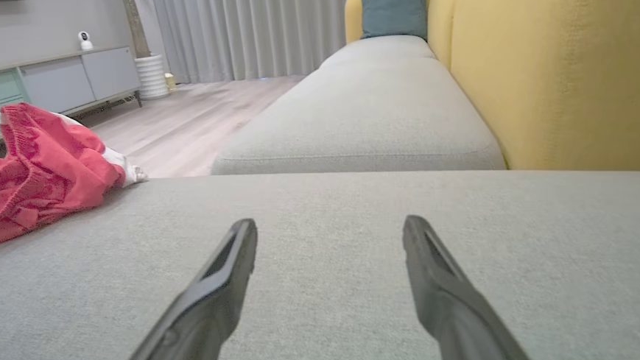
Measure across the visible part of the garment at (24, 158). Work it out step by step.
Real size ~ 15.3 cm
Opposite edges: (4, 106), (50, 224)
Apparent size = sqrt((50 - 4)**2 + (224 - 106)**2) = 127 px
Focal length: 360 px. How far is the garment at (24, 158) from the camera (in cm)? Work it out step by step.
Distance from the camera = focal length * real size / apparent size = 360 * 15.3 / 127 = 43.4 cm
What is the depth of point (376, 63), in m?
1.333
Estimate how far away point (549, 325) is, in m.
0.215
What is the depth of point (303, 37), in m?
3.609
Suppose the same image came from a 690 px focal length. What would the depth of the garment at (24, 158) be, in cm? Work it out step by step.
Distance from the camera = focal length * real size / apparent size = 690 * 15.3 / 127 = 83.1 cm
